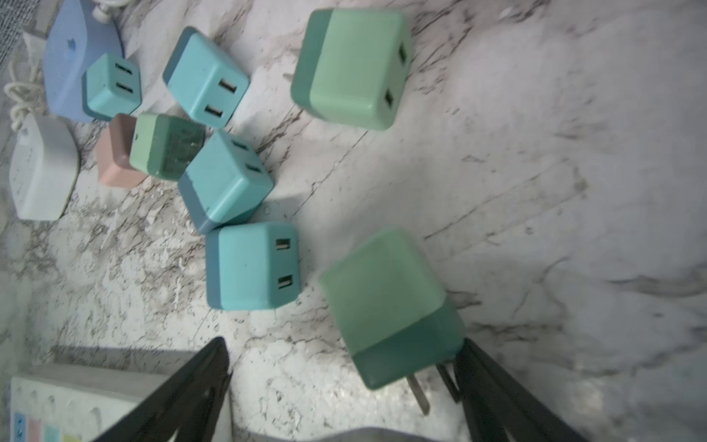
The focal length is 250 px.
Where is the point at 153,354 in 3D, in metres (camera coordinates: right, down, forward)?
(-0.152, 0.107, 0.198)

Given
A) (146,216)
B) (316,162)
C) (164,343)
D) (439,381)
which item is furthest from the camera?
(146,216)

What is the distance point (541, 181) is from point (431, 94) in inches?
2.19

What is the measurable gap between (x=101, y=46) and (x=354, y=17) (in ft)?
0.90

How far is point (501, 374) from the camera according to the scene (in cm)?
7.5

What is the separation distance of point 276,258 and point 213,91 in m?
0.11

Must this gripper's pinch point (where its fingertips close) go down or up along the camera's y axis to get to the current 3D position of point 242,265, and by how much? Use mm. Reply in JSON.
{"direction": "up", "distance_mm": 25}

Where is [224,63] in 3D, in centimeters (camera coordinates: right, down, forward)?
(-7.0, -8.2, 14.6)

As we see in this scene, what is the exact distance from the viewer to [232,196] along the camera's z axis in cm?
13.3

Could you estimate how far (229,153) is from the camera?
0.13m

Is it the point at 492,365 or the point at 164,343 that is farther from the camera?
the point at 164,343

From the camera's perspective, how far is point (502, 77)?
100mm

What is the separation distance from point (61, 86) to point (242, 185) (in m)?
0.27

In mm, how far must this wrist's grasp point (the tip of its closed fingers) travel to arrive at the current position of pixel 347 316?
12

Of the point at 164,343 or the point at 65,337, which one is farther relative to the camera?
the point at 65,337

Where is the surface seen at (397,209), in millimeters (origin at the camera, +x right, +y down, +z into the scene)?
(26, -1, 116)

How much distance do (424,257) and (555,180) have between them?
5.5cm

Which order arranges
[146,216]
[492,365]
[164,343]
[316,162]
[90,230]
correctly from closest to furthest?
[492,365]
[316,162]
[164,343]
[146,216]
[90,230]

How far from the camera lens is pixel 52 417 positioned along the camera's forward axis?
206mm

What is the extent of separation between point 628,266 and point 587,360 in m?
0.03

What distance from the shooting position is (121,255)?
23.1 centimetres

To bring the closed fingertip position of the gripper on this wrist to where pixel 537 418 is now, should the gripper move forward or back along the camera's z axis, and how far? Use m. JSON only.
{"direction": "back", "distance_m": 0.034}

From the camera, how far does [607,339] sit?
0.270 ft

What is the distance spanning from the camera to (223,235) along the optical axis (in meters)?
0.13

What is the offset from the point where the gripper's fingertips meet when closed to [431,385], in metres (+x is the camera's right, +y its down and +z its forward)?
(0.039, 0.019, 0.011)

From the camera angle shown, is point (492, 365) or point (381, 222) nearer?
point (492, 365)

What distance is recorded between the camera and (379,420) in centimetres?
11.4
